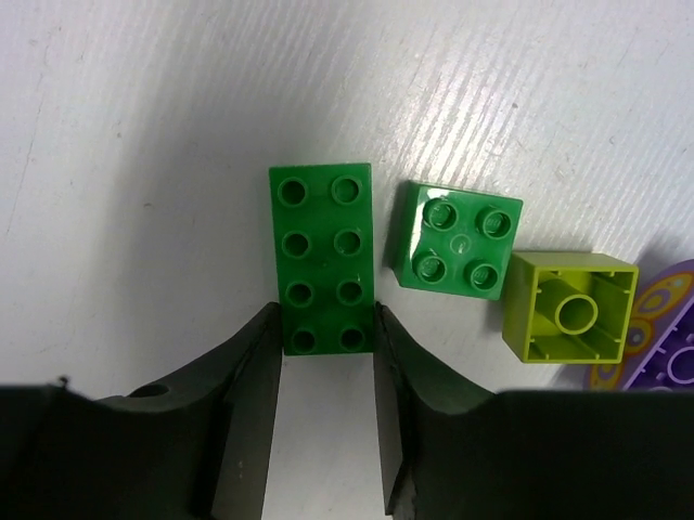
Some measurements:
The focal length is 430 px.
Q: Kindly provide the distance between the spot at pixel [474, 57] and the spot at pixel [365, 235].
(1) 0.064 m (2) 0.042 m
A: (1)
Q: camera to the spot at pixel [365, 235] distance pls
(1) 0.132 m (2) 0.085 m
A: (1)
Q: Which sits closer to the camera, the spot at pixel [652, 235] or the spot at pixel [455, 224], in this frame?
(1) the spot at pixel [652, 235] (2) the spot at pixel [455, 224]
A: (2)
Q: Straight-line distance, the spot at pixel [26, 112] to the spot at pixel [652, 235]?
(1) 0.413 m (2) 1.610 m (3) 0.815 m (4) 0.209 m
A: (4)
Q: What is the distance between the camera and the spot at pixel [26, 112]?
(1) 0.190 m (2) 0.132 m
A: (2)
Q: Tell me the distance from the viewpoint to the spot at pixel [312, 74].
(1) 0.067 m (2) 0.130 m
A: (2)
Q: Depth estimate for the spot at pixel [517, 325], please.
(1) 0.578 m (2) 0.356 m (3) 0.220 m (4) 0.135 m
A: (4)
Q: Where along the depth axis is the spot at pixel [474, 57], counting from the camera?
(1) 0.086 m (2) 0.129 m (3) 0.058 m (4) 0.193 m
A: (2)
